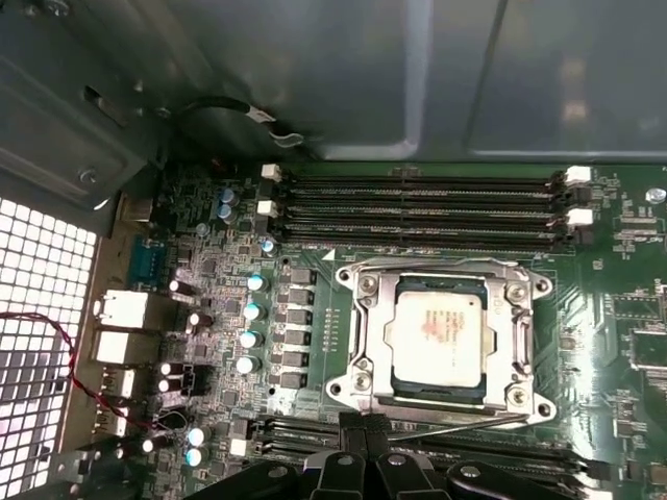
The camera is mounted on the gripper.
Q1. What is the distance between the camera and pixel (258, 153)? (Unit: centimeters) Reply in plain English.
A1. Pixel (258, 153) appears at a camera distance of 22.7 cm.

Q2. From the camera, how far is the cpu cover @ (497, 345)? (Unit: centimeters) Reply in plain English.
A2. The cpu cover @ (497, 345) appears at a camera distance of 18.5 cm.

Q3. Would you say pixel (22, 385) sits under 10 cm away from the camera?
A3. no

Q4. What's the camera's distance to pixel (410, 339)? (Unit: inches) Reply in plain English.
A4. The distance from the camera to pixel (410, 339) is 7.5 in.

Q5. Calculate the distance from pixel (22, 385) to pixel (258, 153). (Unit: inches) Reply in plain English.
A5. The 3D distance between pixel (22, 385) and pixel (258, 153) comes to 5.9 in.

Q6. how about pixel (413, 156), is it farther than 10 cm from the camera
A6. yes

